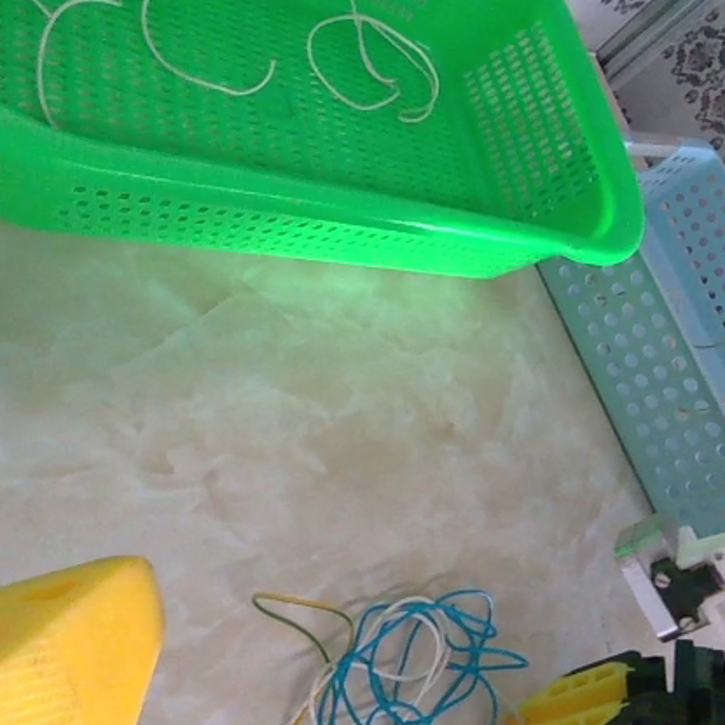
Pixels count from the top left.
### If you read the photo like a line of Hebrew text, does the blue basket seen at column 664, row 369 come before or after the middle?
Before

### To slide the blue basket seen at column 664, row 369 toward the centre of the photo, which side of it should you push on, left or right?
Right

